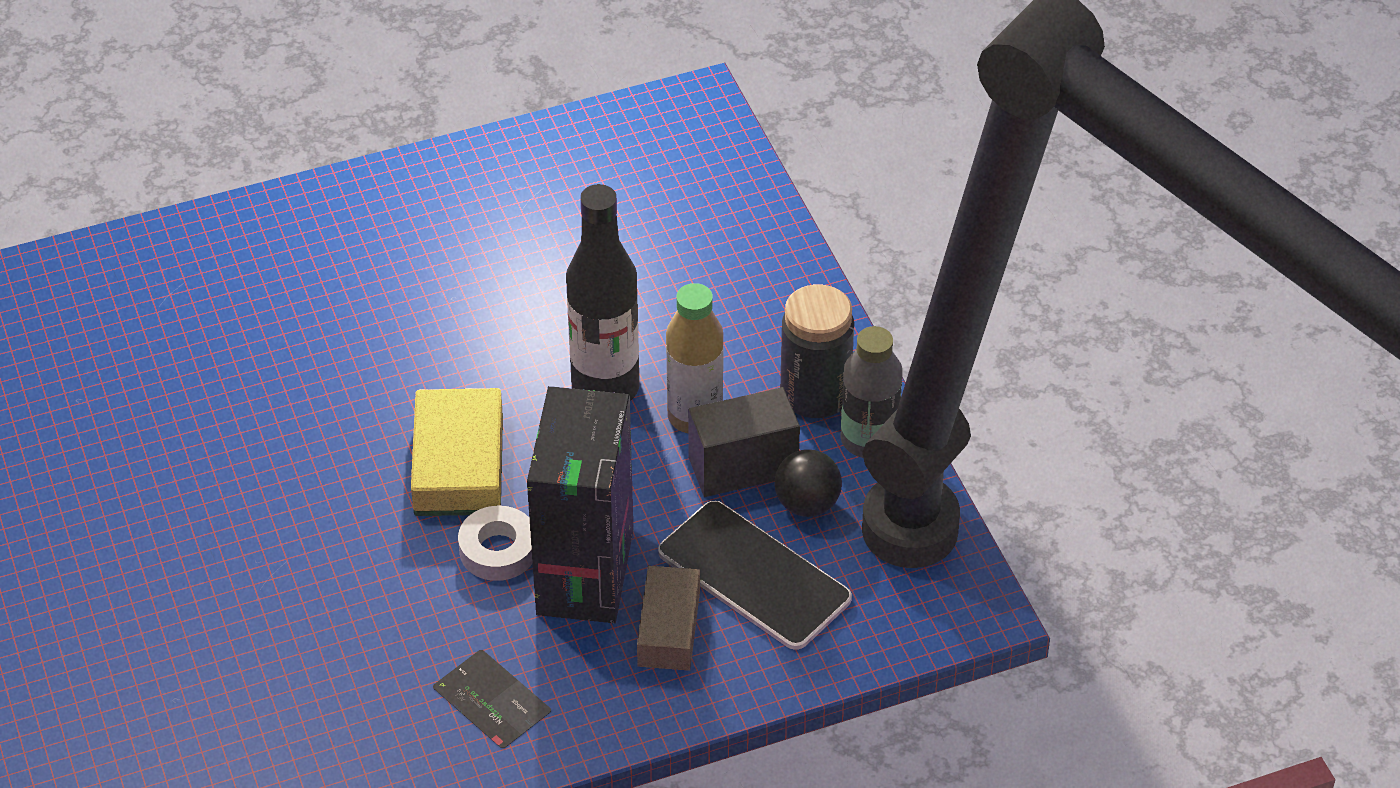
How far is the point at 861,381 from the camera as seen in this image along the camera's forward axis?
256.3 centimetres

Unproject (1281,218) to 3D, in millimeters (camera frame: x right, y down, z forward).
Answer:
(385, -116, 2024)

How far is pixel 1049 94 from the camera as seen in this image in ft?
6.819

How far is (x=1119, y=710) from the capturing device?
3412 millimetres

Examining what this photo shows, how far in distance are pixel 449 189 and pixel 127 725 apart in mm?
646

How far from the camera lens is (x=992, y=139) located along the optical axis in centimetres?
216.1

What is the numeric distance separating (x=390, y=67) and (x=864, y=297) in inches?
29.65

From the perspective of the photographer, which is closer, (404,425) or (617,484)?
(617,484)

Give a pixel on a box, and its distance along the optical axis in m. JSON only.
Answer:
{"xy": [581, 504], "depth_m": 2.400}

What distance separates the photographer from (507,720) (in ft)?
8.028

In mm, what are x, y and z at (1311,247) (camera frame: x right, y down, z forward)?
(403, -96, 2015)

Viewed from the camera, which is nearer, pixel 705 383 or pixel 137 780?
pixel 137 780

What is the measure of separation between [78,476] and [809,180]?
154.9 cm

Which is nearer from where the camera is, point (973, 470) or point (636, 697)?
point (636, 697)

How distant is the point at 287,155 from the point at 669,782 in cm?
110.6

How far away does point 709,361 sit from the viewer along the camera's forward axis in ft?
8.470

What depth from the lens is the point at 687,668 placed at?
8.127 feet

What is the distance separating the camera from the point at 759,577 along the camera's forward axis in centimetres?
253.3

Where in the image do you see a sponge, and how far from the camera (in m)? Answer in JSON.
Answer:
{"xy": [456, 451], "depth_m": 2.587}
